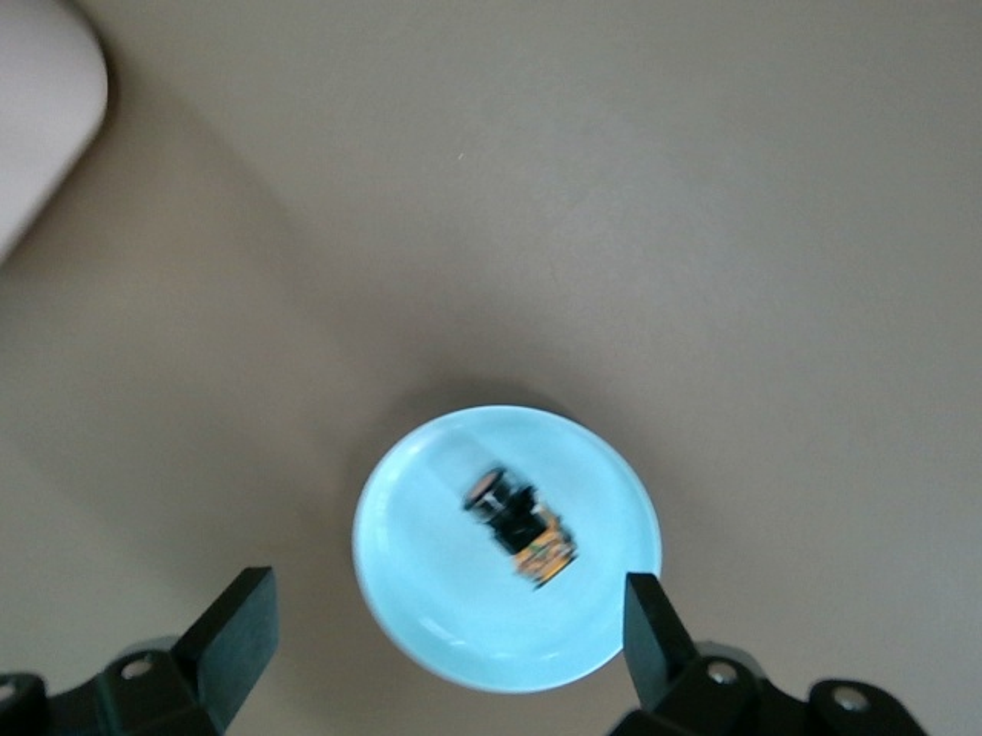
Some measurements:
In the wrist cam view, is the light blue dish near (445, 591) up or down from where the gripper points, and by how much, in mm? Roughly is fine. down by 110
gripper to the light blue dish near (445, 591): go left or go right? left
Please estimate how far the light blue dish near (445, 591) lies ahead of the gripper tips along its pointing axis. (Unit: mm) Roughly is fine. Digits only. 213
